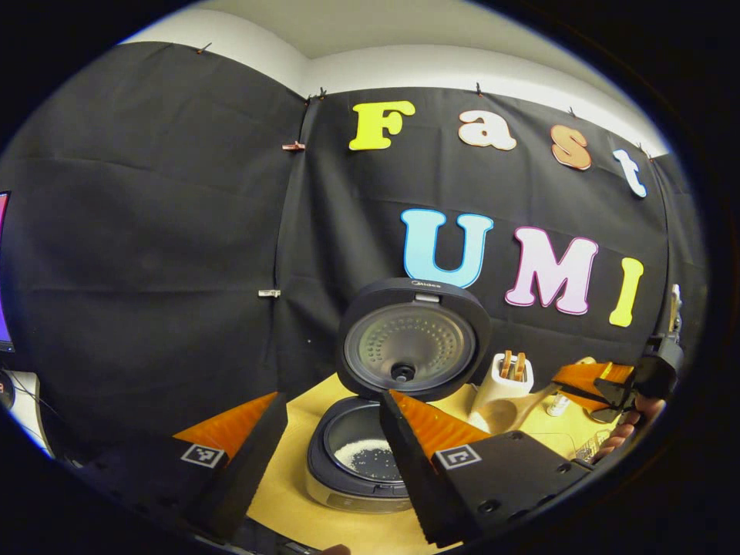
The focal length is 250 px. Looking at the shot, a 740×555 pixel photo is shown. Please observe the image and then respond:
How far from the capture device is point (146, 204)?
0.452 metres

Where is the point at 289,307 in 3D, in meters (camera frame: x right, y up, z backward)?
(-0.348, -0.151, -1.022)

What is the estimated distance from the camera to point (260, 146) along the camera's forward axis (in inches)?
31.04

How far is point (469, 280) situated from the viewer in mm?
831

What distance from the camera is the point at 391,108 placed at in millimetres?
836

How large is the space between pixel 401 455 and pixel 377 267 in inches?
33.72

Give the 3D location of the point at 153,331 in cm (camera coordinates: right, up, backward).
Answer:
(-65.0, -18.8, -51.9)

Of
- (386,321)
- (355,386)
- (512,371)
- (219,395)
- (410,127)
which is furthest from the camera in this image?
(410,127)

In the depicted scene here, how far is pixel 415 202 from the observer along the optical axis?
0.863 meters

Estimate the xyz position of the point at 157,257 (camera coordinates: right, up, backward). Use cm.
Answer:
(-61.3, 7.3, -51.9)

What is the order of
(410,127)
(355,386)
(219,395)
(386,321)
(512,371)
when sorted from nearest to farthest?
1. (386,321)
2. (355,386)
3. (512,371)
4. (219,395)
5. (410,127)

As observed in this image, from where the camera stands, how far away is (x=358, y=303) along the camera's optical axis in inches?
13.08

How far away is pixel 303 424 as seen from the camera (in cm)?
46.1

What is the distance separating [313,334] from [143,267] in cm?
74.2

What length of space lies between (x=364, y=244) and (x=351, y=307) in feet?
2.051

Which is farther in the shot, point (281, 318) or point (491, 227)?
point (281, 318)

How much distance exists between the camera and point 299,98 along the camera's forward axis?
2.931 feet

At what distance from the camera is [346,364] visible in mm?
394

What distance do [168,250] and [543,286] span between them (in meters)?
1.243

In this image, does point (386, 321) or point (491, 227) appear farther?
point (491, 227)

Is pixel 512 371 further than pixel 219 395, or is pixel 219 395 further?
pixel 219 395

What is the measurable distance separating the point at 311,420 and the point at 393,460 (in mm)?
239

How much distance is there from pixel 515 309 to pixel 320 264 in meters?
0.785
